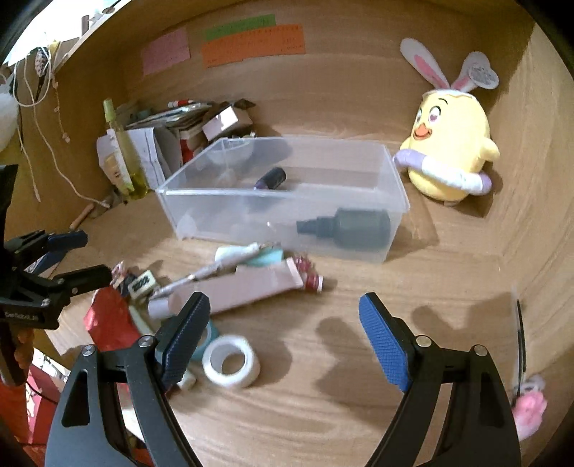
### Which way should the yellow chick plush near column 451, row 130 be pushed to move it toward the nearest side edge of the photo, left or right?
right

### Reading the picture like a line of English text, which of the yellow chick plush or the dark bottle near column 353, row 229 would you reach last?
the yellow chick plush

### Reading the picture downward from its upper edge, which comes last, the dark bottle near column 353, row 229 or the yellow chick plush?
the dark bottle

